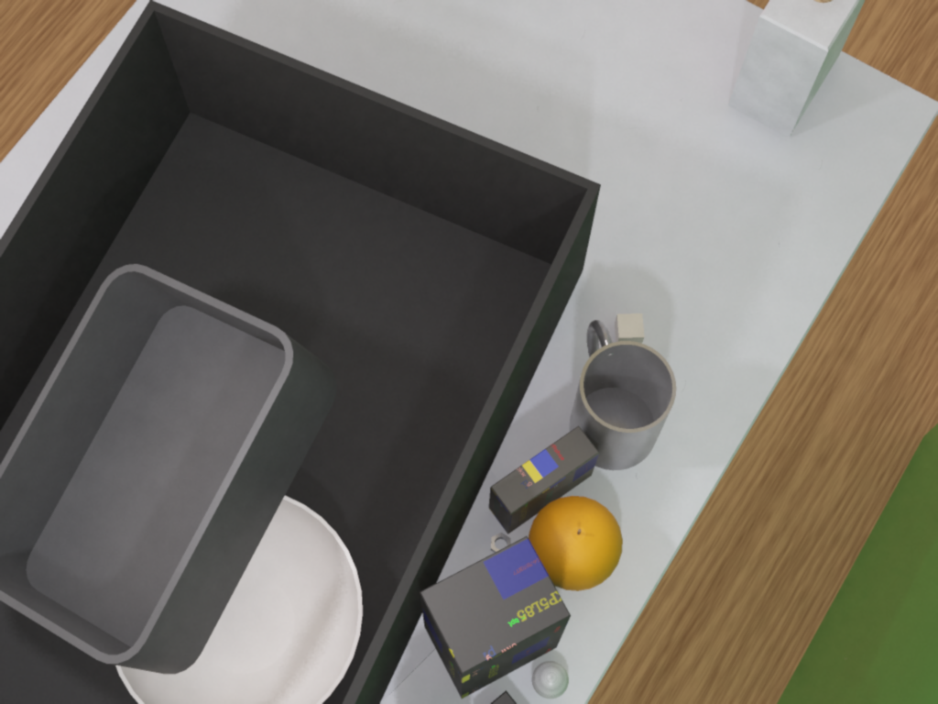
The image puts the block @ column 629, row 327 at a depth of 48.4 inches.
The spot at column 432, row 343 is farther from the camera than the box @ column 494, row 616 by 9.3 inches.
The estimated distance from the block @ column 629, row 327 to the spot at column 487, row 403 is 8.9 inches.
